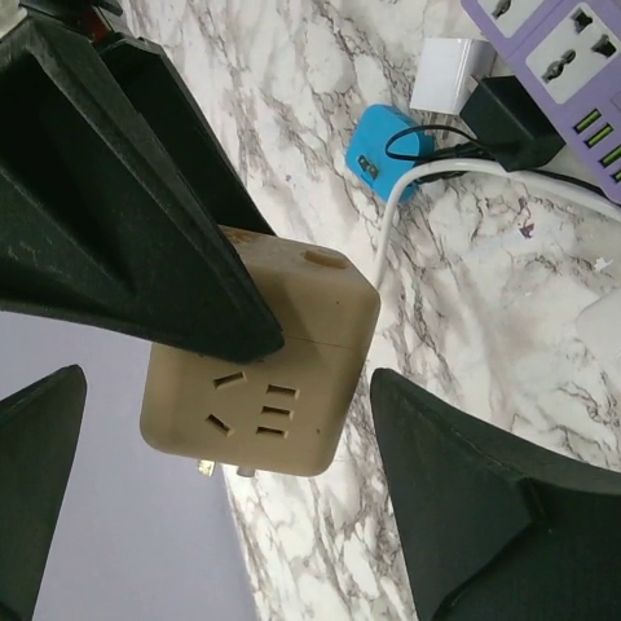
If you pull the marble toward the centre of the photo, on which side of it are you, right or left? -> left
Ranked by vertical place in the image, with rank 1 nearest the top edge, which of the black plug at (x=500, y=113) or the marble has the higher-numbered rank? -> the marble
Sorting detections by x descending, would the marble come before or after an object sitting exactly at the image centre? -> before
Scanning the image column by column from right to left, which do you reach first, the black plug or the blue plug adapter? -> the black plug
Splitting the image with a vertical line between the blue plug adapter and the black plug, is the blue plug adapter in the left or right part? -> left
